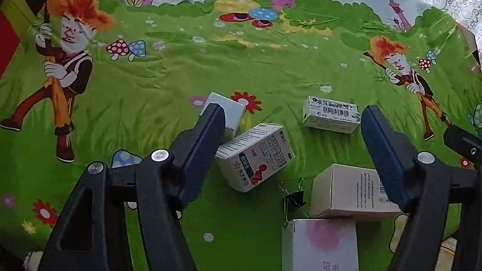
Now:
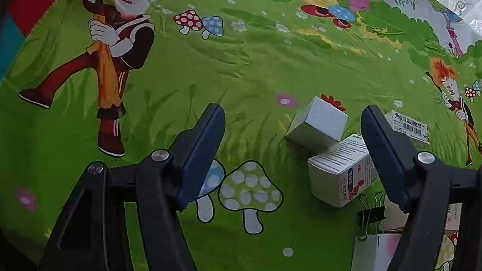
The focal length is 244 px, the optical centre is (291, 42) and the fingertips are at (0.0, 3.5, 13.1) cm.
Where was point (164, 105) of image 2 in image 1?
[100, 118]
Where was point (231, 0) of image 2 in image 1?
[154, 24]
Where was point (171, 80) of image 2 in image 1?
[105, 98]
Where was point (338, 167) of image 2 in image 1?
[230, 153]
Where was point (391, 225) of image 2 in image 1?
[316, 211]
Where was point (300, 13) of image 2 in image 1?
[218, 23]
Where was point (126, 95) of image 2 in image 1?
[74, 115]
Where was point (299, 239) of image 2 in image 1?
[217, 225]
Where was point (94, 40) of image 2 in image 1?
[48, 76]
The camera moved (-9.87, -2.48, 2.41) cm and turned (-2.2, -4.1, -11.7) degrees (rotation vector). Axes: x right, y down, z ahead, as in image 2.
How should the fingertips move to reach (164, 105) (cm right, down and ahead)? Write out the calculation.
Same point in image 1: (100, 118)
Lens distortion: too large to triangulate
Estimated depth: about 20.5 cm
Right of the camera: about -12.2 cm
Down from the camera: about 6.0 cm
Offset = (right, down, depth) - fingertips = (-12.2, 6.0, 20.5) - (0.0, 3.5, 13.1) = (-12.2, 2.5, 7.4) cm
Would closing now pinch that exact spot? no
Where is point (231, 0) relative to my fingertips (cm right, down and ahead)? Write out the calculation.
Same point in image 1: (154, 24)
Lens distortion: too large to triangulate
Estimated depth: about 33.8 cm
Right of the camera: about -8.5 cm
Down from the camera: about -6.0 cm
Offset = (right, down, depth) - fingertips = (-8.5, -6.0, 33.8) - (0.0, 3.5, 13.1) = (-8.5, -9.5, 20.7) cm
Would closing now pinch that exact spot? no
